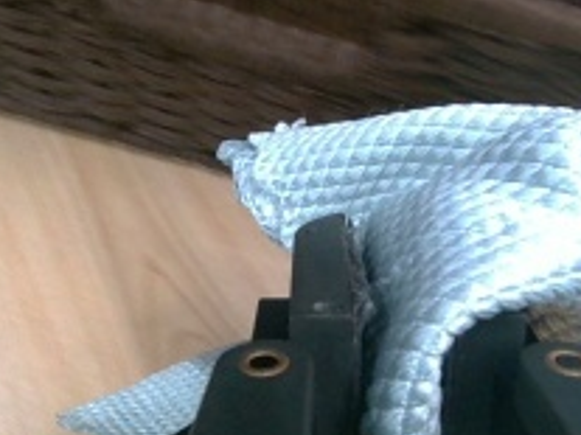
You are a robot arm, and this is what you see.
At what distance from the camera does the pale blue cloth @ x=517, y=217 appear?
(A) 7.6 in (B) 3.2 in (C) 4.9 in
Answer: (B) 3.2 in
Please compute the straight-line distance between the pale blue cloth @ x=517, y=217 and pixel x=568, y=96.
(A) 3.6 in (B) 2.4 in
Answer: (A) 3.6 in
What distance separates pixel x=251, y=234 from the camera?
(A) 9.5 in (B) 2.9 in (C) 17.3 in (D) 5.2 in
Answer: (A) 9.5 in
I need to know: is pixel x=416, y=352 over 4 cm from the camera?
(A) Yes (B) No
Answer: (A) Yes
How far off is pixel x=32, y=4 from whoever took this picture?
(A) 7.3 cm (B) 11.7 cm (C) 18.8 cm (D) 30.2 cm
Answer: (C) 18.8 cm
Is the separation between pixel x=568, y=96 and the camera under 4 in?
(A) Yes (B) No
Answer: (B) No
